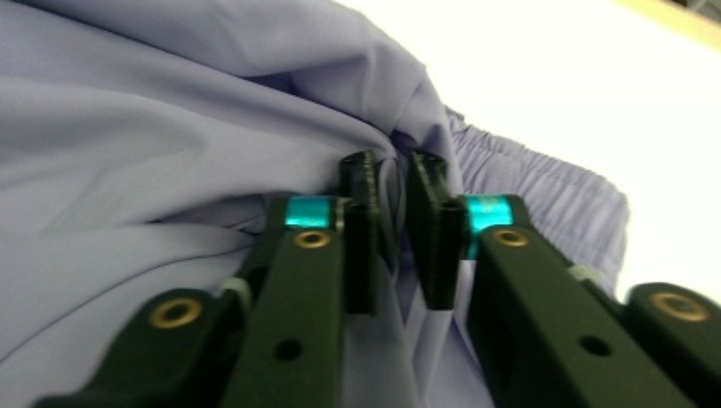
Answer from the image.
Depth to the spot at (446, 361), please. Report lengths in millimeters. 101
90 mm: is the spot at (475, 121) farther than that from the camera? Yes.
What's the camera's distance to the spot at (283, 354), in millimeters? 51
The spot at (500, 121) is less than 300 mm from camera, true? Yes.
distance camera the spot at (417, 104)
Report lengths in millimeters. 123
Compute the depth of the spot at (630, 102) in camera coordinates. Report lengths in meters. 0.192
